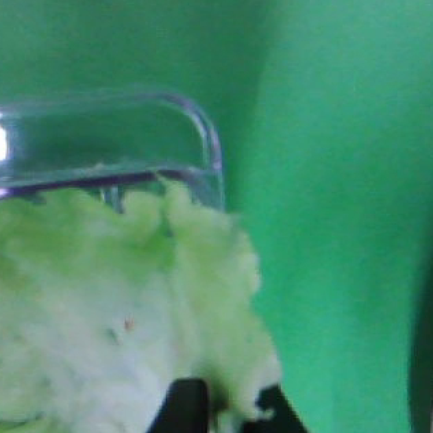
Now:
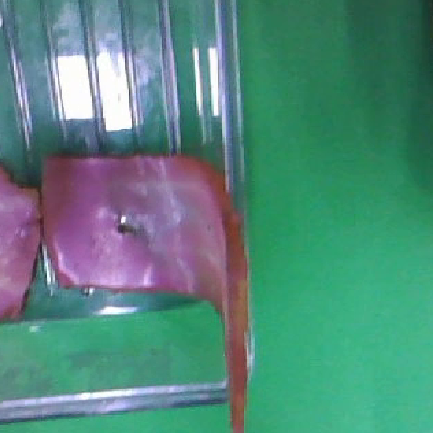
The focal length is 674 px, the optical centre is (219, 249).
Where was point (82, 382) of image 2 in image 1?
out of view
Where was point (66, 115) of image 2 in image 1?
out of view
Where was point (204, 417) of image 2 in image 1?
out of view
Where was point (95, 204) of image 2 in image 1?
out of view
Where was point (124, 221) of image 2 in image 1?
out of view
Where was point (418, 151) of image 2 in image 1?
out of view
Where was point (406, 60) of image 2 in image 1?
out of view
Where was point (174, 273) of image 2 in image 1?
out of view
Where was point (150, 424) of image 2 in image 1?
out of view
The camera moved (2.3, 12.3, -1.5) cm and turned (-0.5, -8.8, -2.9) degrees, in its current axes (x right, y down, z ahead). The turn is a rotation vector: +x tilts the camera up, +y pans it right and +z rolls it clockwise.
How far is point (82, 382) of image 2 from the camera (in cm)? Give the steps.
In image 1: out of view, so can't triangulate
Depth ≈ 18.6 cm
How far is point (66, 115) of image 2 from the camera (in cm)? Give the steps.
In image 1: out of view, so can't triangulate
Depth ≈ 20.2 cm
